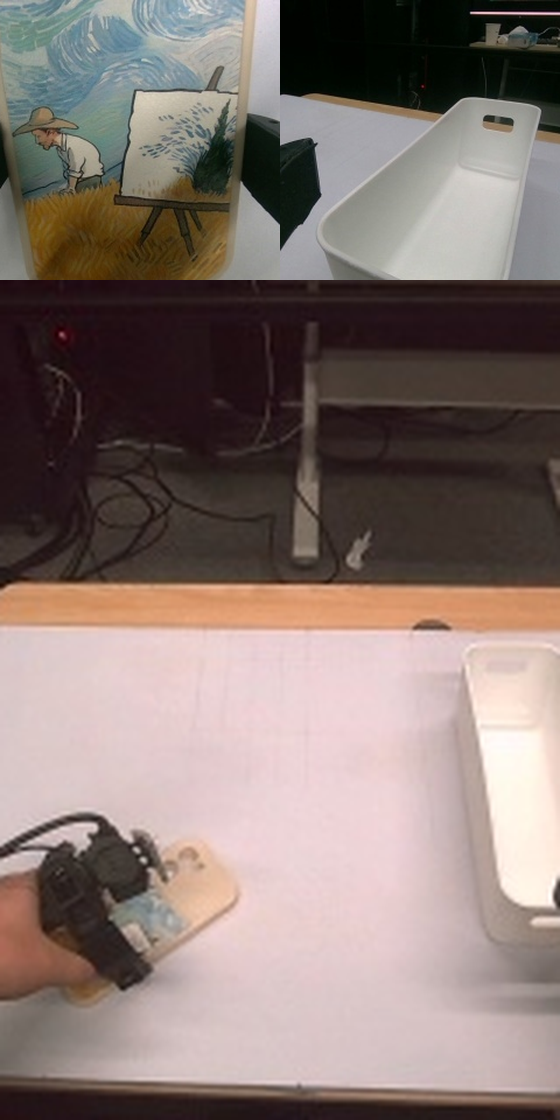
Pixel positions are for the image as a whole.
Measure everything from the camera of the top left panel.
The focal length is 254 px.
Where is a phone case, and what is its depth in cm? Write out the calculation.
Location: (119, 145)
Opposite edges: (5, 140), (243, 140)
Size in pixels = 243 - 5 = 238 px
Real size ~ 8.0 cm
Depth = focal length * real size / size in pixels = 254 * 8.0 / 238 = 8.5 cm
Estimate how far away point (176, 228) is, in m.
0.088
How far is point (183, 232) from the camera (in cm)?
8.9
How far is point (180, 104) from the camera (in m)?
0.078
